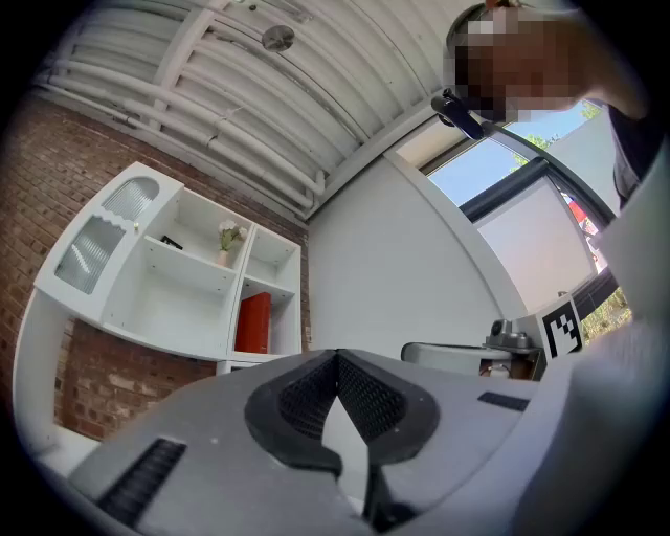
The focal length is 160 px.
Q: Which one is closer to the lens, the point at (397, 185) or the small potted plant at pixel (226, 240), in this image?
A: the small potted plant at pixel (226, 240)
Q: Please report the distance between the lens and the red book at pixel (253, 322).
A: 59.0 centimeters
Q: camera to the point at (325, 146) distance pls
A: 136.1 centimeters
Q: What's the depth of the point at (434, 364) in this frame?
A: 11.0 centimeters
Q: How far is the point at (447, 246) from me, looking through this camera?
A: 68.3 centimeters
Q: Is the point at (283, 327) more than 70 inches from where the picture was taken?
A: no
